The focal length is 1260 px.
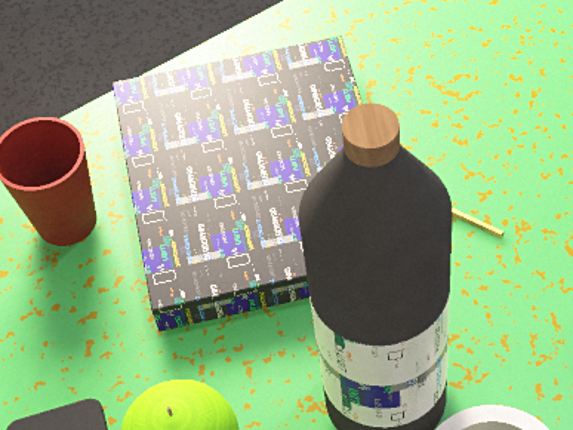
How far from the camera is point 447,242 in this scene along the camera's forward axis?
710mm

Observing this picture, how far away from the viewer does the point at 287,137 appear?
1008mm

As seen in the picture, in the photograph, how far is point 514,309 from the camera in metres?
0.937

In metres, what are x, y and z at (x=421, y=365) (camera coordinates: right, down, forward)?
(0.085, 0.095, 0.790)

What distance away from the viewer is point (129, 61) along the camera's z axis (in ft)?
7.104

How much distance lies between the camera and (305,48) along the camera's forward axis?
3.478 ft

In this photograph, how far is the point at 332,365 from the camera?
80.6 centimetres

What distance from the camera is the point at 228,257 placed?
0.948 meters

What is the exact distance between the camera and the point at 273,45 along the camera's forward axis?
1109mm
